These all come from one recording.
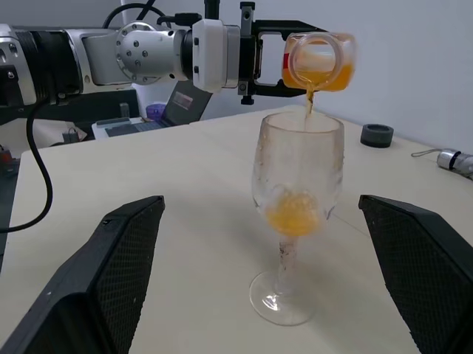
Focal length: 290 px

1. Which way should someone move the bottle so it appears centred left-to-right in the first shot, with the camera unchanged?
left
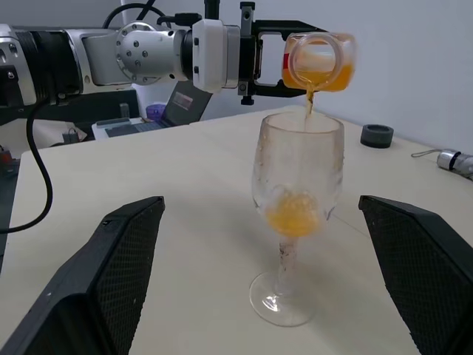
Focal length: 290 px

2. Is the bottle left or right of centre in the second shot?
right
